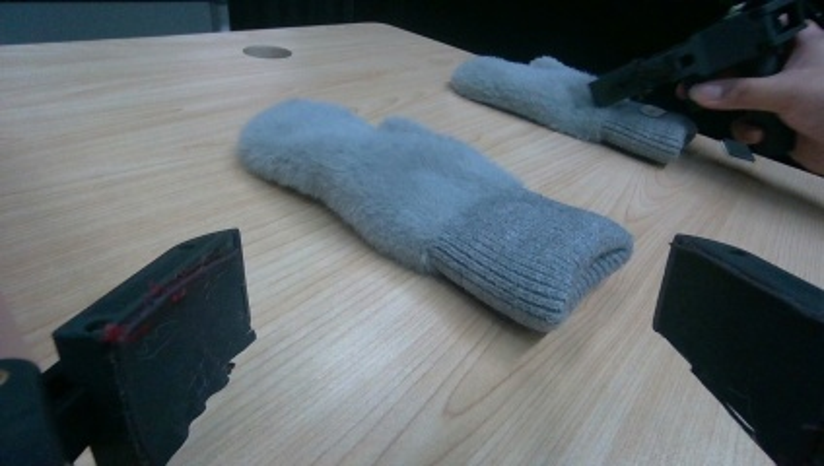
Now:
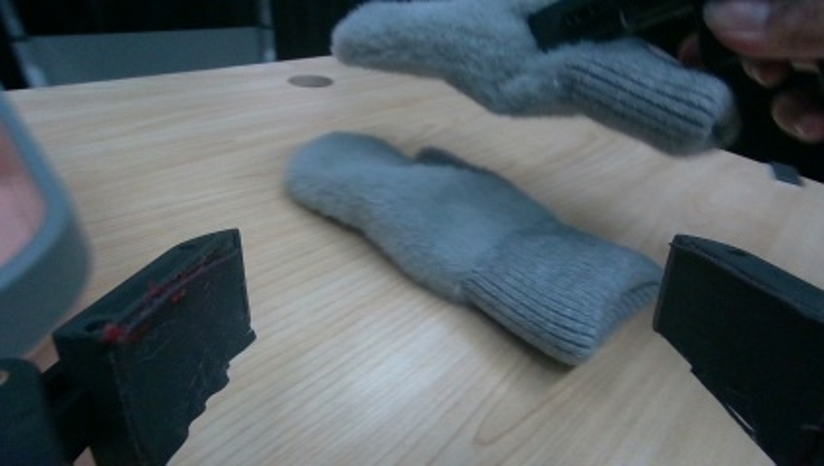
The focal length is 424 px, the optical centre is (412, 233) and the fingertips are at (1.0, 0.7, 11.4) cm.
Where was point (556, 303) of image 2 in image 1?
[527, 268]
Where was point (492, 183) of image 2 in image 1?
[458, 152]
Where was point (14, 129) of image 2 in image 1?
out of view
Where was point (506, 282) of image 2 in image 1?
[475, 249]
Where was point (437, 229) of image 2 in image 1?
[401, 196]
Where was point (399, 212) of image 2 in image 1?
[361, 179]
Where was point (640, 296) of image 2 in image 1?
[608, 262]
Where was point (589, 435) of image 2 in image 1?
[561, 402]
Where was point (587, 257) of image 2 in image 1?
[557, 222]
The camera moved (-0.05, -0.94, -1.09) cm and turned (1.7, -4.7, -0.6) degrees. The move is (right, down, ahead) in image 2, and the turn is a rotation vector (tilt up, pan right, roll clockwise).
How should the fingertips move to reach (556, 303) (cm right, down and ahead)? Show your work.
Same point in image 1: (527, 268)
Lens distortion: small
Corrected for the turn = (527, 268) rotated by (-1.7, 4.7, 0.6) degrees = (565, 283)
Shift in y = 283 - 303 = -20 px
Pixels from centre = 283 - 233 = 50 px
Depth = (focal length * move down - pixels from centre * move ahead) / shift = (424 * (-0.94) - 50 * (-1.09)) / (-20) = (-398.56 - (-54.5)) / (-20) = -344.06 / (-20) = 17.2 cm
Right of the camera = (x - centre x) * depth / focal length = (556 - 412) * 17.2 / 424 = 5.8 cm
Down from the camera = (y - centre y) * depth / focal length = (303 - 233) * 17.2 / 424 = 2.8 cm
Offset = (right, down, depth) - fingertips = (5.8, 2.8, 17.2) - (1.0, 0.7, 11.4) = (4.8, 2.1, 5.8) cm
Between the fingers? no
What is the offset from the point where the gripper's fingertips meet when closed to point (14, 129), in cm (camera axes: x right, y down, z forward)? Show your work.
Same point in image 1: out of view, so can't triangulate
Estimated depth ≈ 12.3 cm
Right of the camera ≈ -11.7 cm
Down from the camera ≈ -3.1 cm
Offset = (right, down, depth) - fingertips = (-11.7, -3.1, 12.3) - (1.0, 0.7, 11.4) = (-12.7, -3.8, 0.9) cm
Between the fingers? no
